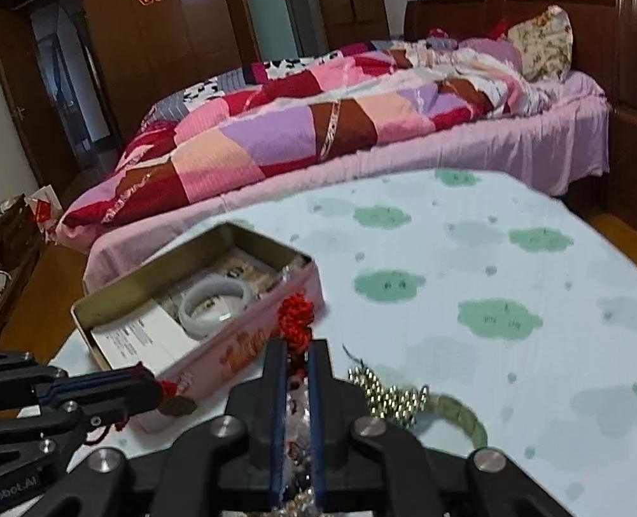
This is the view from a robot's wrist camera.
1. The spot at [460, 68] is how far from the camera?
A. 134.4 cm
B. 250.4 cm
A
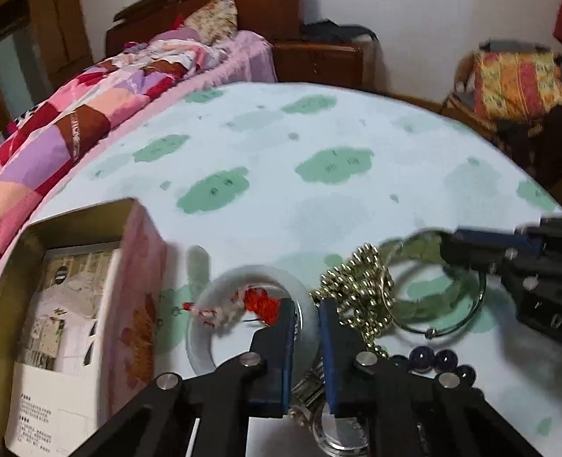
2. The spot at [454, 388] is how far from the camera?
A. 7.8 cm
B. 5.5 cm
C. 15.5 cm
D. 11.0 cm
B
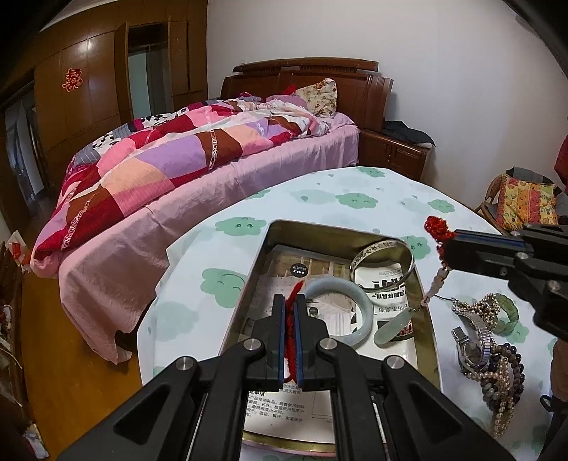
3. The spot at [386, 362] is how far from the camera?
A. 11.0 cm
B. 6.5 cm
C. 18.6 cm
B
